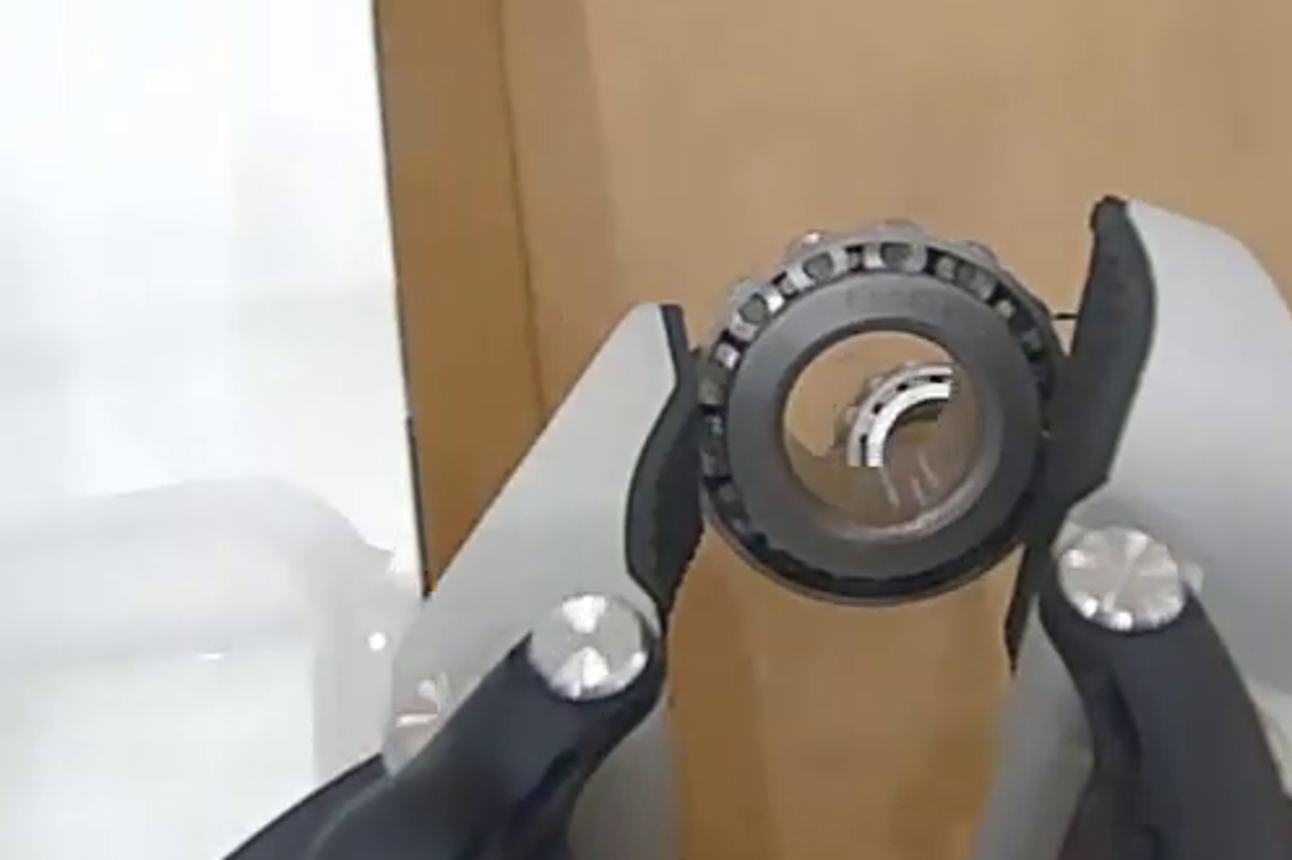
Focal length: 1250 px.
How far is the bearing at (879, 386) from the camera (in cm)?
12.2
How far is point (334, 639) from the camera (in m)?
0.234
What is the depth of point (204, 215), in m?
0.257
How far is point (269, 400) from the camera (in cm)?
24.6
